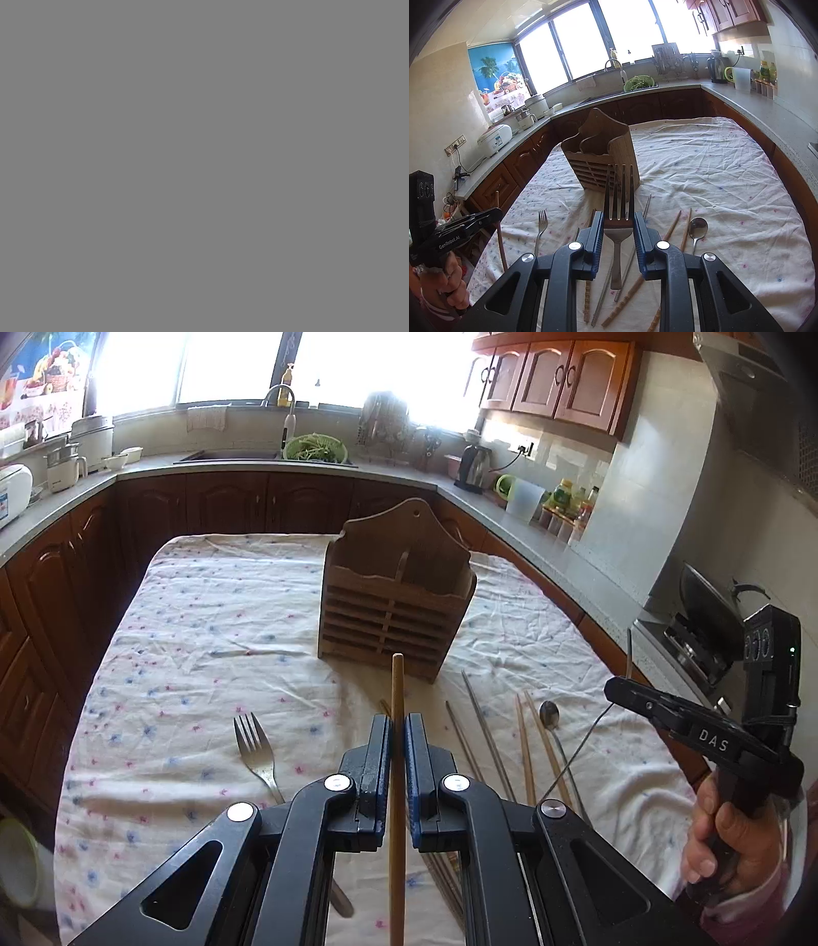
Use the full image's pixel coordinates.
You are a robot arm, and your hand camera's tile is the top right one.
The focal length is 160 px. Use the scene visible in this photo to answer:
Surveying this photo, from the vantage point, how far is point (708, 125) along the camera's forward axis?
48.2cm

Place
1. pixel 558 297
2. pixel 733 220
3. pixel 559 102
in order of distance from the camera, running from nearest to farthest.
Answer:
pixel 558 297
pixel 733 220
pixel 559 102

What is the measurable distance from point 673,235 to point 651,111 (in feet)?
3.919

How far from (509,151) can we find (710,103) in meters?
1.525

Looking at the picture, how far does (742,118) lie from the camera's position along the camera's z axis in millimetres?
480

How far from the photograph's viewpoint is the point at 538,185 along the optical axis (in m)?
0.506

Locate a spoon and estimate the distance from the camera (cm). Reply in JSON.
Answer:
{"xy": [697, 231], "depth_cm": 22.2}

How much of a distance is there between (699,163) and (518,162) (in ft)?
4.068

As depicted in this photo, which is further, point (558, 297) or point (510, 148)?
point (510, 148)

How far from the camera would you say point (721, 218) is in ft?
0.759

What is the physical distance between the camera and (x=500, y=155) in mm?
980

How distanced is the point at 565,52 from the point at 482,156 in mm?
1707

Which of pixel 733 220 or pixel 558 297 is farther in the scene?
pixel 733 220

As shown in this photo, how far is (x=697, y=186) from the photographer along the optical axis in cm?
30.7

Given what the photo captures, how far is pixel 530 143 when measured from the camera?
1220 millimetres

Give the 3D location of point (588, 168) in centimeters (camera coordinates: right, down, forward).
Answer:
(-6.2, -1.5, 33.9)

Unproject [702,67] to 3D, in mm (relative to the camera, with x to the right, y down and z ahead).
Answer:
(876, -1095, 1150)

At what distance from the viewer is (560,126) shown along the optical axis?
1504 millimetres

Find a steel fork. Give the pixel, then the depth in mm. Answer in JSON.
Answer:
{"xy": [617, 233], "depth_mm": 108}
